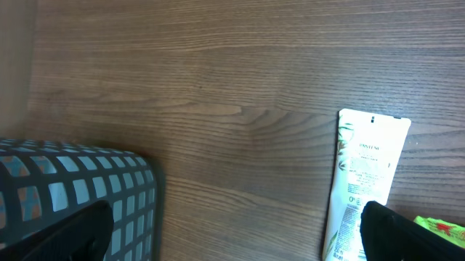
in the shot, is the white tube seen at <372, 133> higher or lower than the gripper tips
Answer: higher
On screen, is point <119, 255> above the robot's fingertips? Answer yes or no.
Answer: no
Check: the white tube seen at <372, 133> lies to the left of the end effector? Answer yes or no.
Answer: no
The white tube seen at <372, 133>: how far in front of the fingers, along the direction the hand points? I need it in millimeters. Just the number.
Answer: 179
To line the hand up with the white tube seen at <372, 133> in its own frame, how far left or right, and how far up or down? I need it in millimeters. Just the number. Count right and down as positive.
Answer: [165, 53]
